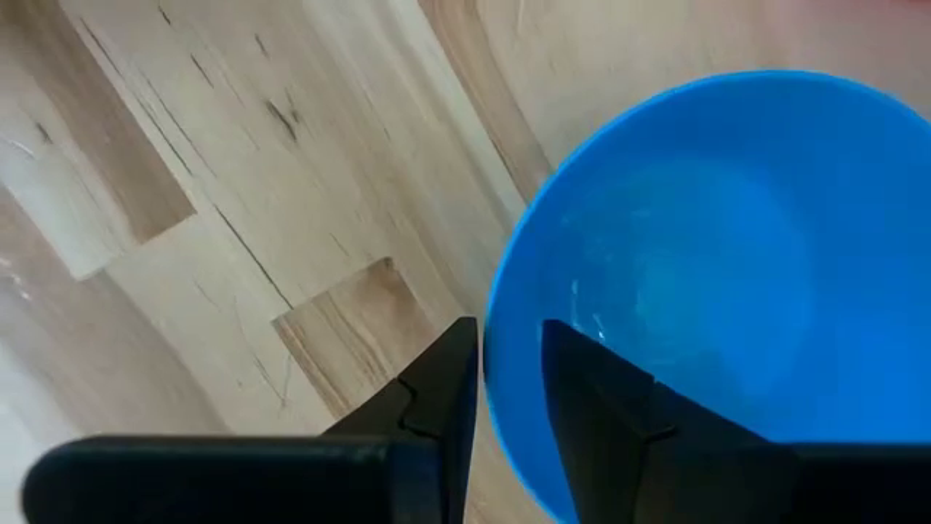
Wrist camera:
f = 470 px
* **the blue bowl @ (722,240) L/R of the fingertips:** right
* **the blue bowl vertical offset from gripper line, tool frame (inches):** up: 0.5
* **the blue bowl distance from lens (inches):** 5.7
